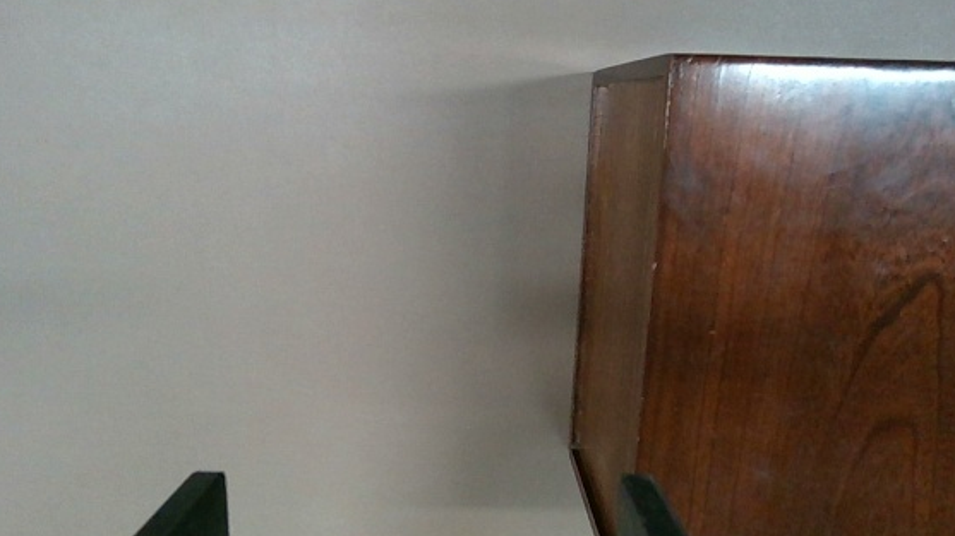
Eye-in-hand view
(1) How far is the fingertip position from the reddish-brown box near (803,338)?
Solution: 29.6 centimeters
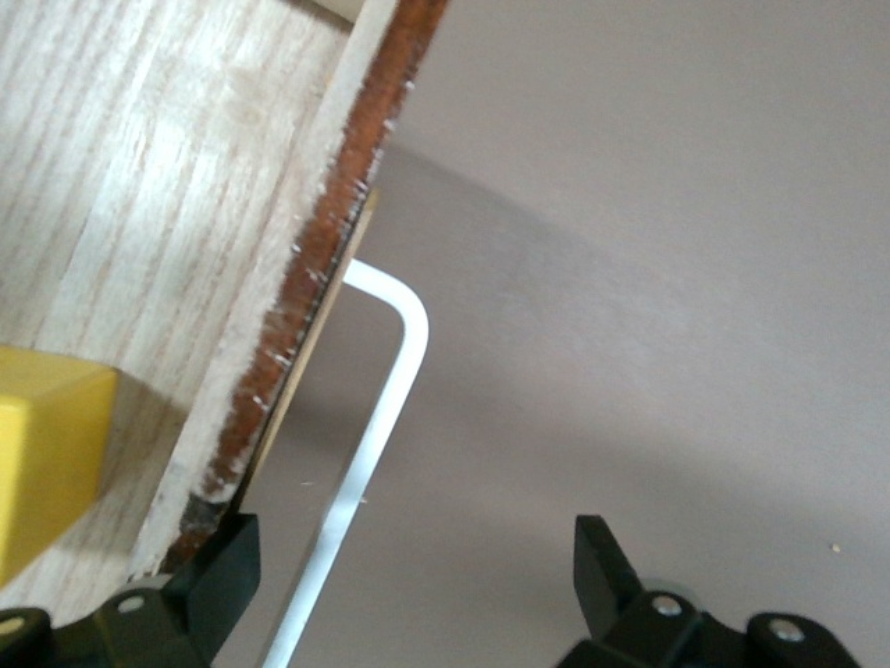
(2) How far is the fingertip position from the handle bar near (383,404)?
Solution: 14.3 centimeters
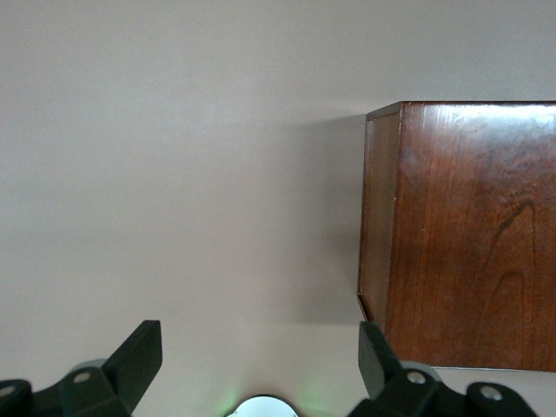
(3) How far is the fingertip position from the box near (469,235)?
Solution: 34.6 centimeters
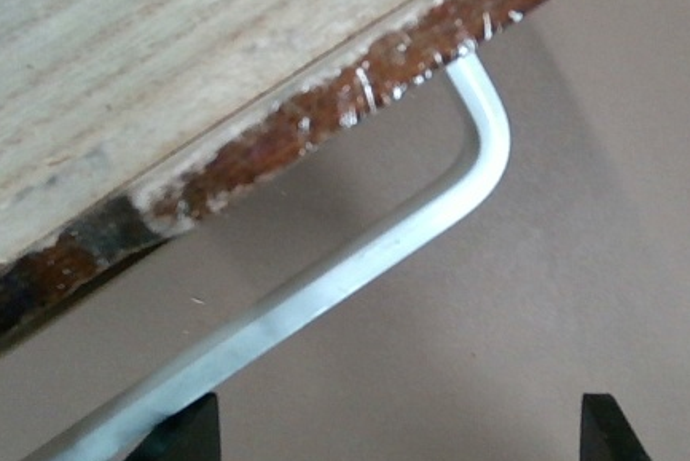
(4) How far is the fingertip position from the handle near (335,268)?
Solution: 5.2 centimeters
